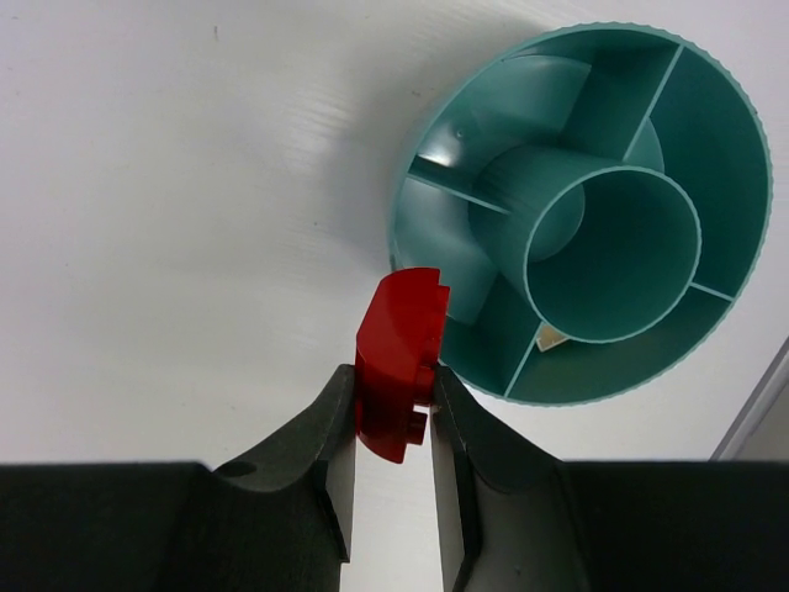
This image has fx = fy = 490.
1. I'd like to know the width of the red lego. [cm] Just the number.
2.2
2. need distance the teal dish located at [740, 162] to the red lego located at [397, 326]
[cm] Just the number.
15.6
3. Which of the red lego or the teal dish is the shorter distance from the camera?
red lego
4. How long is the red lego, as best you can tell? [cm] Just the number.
5.5
